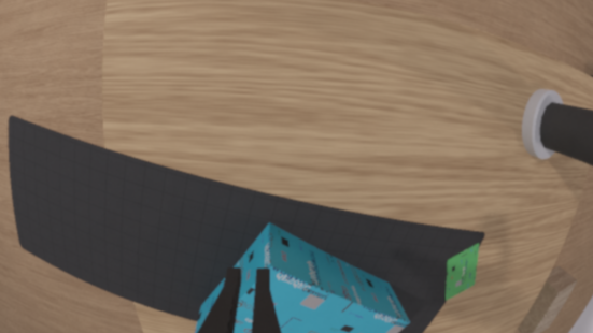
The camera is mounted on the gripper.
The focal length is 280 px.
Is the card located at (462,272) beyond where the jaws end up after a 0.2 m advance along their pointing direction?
No
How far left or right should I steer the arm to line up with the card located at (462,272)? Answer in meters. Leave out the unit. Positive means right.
0.272
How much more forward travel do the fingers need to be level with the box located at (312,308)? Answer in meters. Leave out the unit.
0.082
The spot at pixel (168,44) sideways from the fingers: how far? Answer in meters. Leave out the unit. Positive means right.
-0.083
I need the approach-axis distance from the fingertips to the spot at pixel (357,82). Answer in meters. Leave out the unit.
0.152
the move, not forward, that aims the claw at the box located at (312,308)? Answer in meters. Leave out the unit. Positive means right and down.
(0.045, 0.109)
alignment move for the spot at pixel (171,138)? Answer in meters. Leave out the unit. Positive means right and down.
(-0.083, -0.027)
